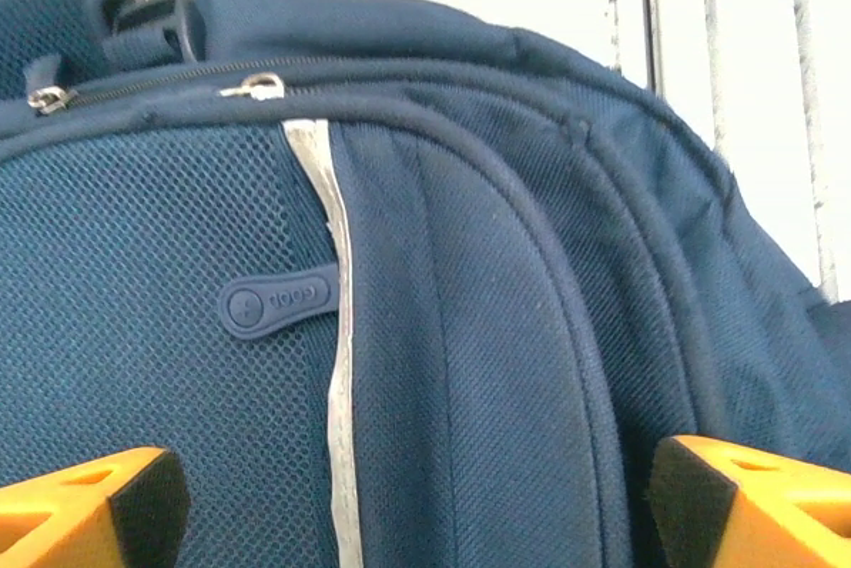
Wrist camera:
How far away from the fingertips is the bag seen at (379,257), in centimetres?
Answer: 4.5
